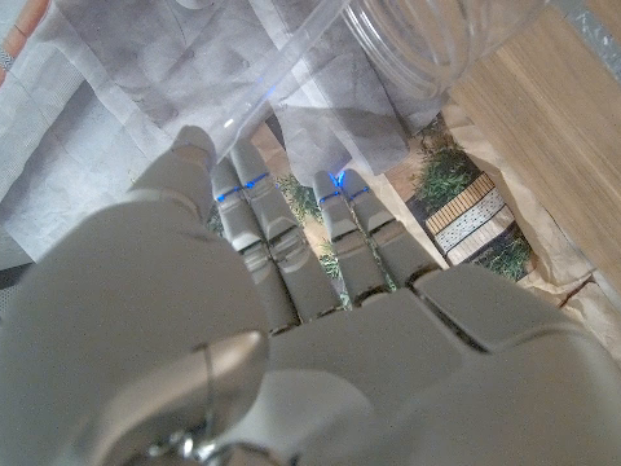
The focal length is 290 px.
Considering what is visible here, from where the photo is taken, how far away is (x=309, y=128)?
0.52 m

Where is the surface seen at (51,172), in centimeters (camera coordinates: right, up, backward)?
(-52.5, 11.2, -61.1)

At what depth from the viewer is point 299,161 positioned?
508mm

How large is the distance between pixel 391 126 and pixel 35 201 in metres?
0.73

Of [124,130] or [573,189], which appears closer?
[573,189]

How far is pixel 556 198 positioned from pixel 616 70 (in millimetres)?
241

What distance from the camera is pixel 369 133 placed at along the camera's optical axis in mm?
480

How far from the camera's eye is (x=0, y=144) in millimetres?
636

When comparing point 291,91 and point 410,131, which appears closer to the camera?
point 410,131

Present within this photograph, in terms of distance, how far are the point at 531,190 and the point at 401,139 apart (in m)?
0.21

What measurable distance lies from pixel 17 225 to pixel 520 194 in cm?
99.7

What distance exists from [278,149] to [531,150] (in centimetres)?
37.9

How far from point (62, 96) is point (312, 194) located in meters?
0.52

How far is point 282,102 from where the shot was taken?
53.1 cm

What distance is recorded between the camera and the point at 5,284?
1.26 meters

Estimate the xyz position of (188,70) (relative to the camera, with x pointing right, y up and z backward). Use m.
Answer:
(-0.218, 0.267, -0.534)

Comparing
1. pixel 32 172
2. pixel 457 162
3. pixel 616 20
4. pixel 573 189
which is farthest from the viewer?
pixel 32 172

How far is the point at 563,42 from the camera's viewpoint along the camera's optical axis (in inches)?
8.63

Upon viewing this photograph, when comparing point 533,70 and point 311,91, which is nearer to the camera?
point 533,70

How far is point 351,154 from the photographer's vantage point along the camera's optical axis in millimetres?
481

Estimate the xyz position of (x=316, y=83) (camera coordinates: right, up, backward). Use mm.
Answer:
(11, 238, -507)

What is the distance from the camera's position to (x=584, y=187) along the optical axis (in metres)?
0.32

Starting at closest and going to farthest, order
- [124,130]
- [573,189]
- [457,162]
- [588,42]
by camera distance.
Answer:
[588,42] < [573,189] < [457,162] < [124,130]
